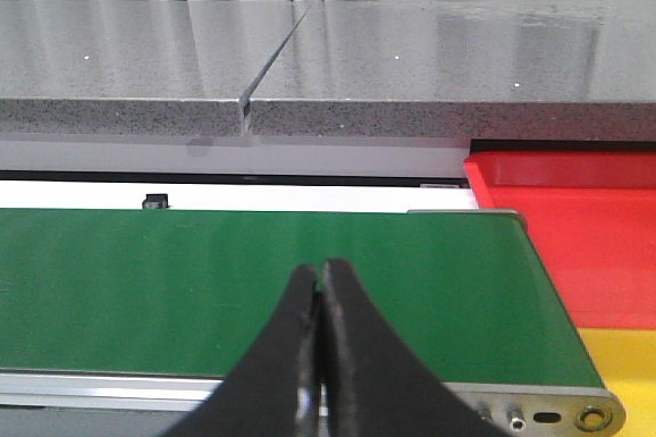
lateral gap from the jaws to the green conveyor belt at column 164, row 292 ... left by 9 cm
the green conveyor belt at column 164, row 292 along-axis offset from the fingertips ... 17 cm
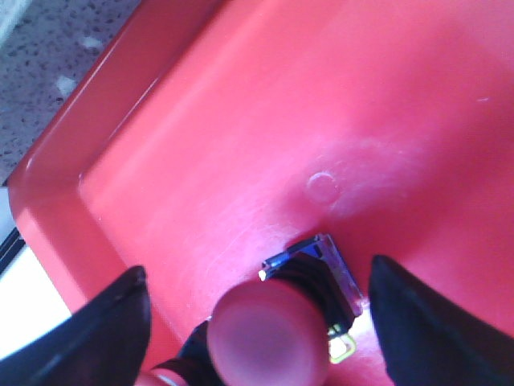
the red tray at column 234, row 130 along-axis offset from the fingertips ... 10 cm
